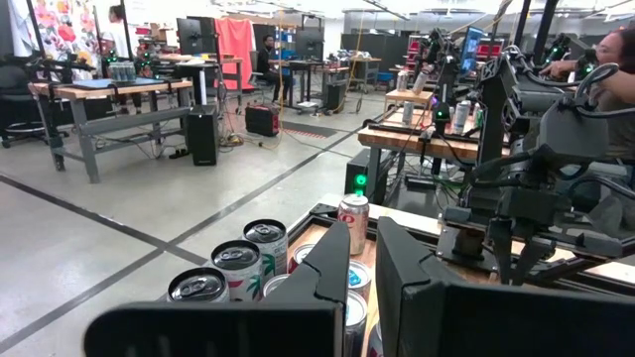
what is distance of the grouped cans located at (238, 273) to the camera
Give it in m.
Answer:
The z-distance from the camera to the grouped cans located at (238, 273) is 0.33 m.
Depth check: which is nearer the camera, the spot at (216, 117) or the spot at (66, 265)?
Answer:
The nearer to the camera, of the spot at (216, 117) and the spot at (66, 265), is the spot at (66, 265).
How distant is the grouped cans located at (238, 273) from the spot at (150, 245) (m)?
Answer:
The distance separating the spot at (150, 245) and the grouped cans located at (238, 273) is roughly 2.17 m.
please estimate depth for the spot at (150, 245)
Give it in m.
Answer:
The spot at (150, 245) appears at a camera distance of 2.19 m.
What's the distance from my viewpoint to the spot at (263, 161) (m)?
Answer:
In camera coordinates, the spot at (263, 161) has a depth of 3.86 m.
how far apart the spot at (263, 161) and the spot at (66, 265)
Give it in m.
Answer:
In the real scene, the spot at (263, 161) and the spot at (66, 265) are separated by 2.22 m, point to point.
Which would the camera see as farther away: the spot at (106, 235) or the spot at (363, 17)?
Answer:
Of the pair the spot at (106, 235) and the spot at (363, 17), the one farther out is the spot at (363, 17).
